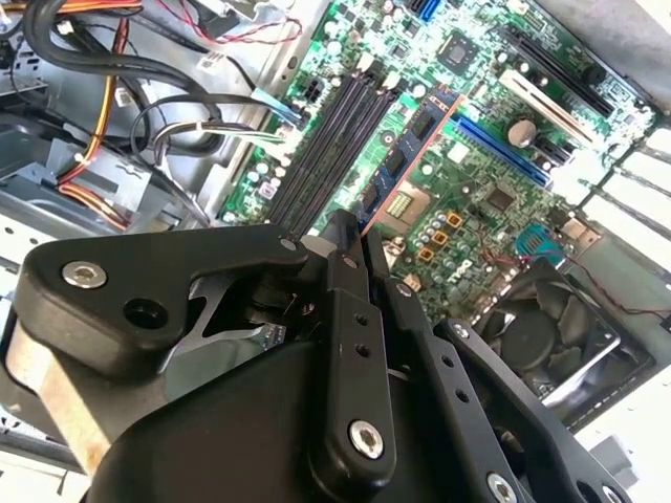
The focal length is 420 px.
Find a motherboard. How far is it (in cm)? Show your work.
Location: (480, 178)
Edges: (298, 69), (569, 217)
Apparent size = √((569 - 298)² + (217 - 69)²) = 309 px
True size ≈ 23.6 cm
Distance = focal length · true size / apparent size = 420 · 23.6 / 309 = 32.1 cm
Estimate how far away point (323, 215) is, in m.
0.336
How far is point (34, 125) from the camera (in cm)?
25.6
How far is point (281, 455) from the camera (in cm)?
6.2
